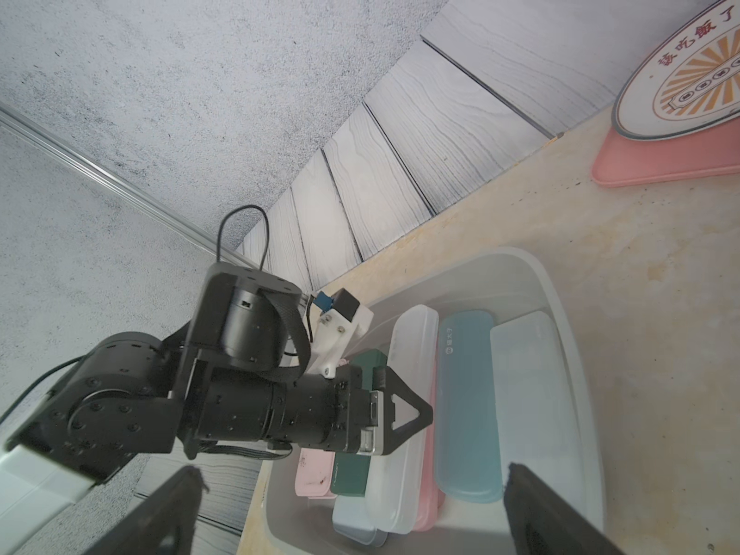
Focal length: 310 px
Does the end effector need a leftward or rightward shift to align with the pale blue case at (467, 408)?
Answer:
Right.
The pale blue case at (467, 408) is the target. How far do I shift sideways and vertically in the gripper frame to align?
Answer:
Right 12.7 centimeters / down 18.3 centimeters.
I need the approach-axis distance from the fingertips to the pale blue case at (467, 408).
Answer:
20.2 centimeters.
